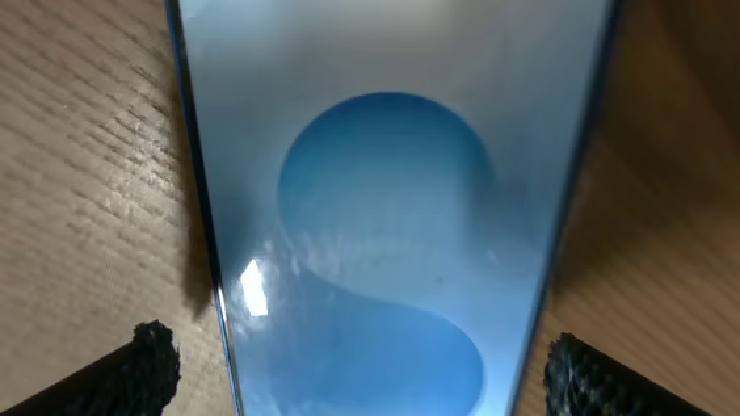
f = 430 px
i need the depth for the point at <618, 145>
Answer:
The point at <618, 145> sits 0.093 meters from the camera.
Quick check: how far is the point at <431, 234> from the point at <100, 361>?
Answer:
From the point at <431, 234> to the point at <100, 361> it is 0.071 meters.
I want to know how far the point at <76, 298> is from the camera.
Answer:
The range from the camera to the point at <76, 298> is 0.102 meters.
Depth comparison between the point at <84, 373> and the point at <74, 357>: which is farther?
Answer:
Of the point at <84, 373> and the point at <74, 357>, the more remote from the camera is the point at <74, 357>.
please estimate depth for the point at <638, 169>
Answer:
In this image, the depth of the point at <638, 169> is roughly 0.096 meters.
